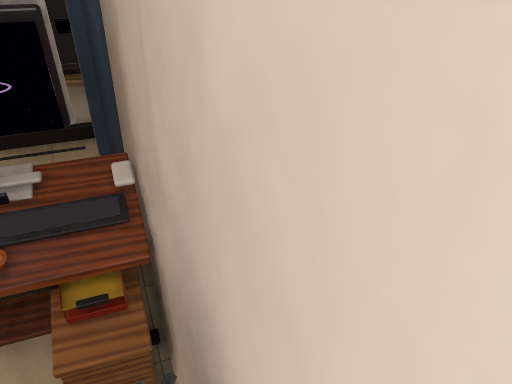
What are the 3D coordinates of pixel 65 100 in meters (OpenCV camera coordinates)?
(-0.729, -0.350, 1.568)

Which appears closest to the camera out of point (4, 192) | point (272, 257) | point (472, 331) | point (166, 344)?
point (472, 331)

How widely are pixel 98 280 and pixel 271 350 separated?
1.38m

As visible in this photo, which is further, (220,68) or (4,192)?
(4,192)

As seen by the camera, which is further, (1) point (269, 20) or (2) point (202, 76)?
(2) point (202, 76)

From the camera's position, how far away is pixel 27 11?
4.220ft

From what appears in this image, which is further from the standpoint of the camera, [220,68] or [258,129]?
[220,68]

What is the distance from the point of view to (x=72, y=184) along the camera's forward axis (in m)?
1.78

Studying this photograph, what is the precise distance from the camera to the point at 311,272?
9.14 inches

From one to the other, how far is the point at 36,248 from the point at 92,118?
1.45 m

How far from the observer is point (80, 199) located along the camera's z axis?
1.70 meters

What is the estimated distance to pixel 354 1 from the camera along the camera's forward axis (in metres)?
0.15

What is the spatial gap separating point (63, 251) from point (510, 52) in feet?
5.46

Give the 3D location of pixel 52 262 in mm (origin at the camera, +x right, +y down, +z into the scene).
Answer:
(-747, 259, 1504)

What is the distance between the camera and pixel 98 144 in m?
2.93

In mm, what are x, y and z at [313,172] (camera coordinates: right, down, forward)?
(29, -10, 207)

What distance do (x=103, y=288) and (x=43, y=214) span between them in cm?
39.1

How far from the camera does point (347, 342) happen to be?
0.21m

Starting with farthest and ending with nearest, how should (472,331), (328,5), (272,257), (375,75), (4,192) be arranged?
(4,192) → (272,257) → (328,5) → (375,75) → (472,331)

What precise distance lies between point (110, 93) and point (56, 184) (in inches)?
45.19

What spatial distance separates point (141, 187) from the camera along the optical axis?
5.710ft

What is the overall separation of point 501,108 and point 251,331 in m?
0.33

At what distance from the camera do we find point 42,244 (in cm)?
155.4
